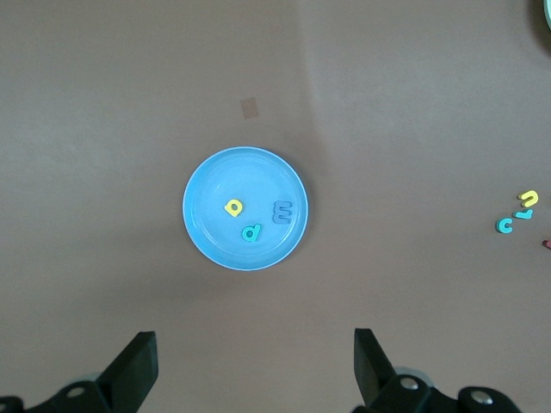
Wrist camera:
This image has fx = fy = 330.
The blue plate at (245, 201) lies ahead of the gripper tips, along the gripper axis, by 384 millimeters.
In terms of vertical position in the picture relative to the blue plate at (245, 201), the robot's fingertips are further down.
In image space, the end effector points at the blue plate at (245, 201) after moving up.
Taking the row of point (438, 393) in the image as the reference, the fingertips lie above it.
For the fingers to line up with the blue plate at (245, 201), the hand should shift 43 millimeters to the left.
